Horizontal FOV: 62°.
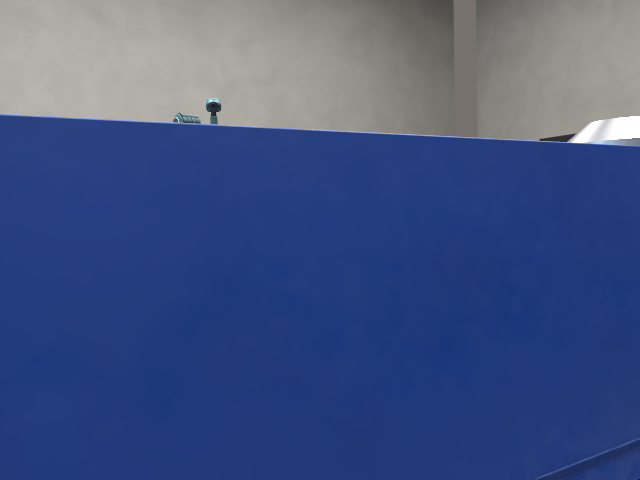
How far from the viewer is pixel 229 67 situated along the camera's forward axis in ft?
18.490

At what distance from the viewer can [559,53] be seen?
5848 millimetres

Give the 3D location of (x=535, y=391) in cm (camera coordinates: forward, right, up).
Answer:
(64.8, 26.0, -18.3)

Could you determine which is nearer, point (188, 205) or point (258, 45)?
point (188, 205)

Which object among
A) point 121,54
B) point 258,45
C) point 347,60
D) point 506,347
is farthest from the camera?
point 347,60

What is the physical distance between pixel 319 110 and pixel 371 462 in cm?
588.7

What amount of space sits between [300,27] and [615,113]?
3414mm

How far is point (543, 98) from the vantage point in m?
6.056

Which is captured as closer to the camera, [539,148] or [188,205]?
[188,205]

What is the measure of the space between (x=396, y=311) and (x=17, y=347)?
334 millimetres

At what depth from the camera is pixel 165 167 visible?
42.7 cm

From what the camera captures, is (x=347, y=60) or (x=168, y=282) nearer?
(x=168, y=282)

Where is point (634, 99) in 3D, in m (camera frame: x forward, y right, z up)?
(5.164, 3.023, 1.350)

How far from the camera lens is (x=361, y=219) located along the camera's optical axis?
518 millimetres

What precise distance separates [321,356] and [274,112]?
562.7 cm

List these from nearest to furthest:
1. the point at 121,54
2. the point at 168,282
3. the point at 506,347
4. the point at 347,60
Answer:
the point at 168,282, the point at 506,347, the point at 121,54, the point at 347,60

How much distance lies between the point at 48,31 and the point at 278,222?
5.293 m

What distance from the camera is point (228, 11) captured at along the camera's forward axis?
560.7 centimetres

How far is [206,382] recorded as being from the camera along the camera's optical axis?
1.477 ft

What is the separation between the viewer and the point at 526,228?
0.630 meters

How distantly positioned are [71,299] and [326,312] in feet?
0.718

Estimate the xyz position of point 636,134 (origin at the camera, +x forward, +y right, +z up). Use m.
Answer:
(1.082, 0.637, 0.212)

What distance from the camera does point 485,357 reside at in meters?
0.606
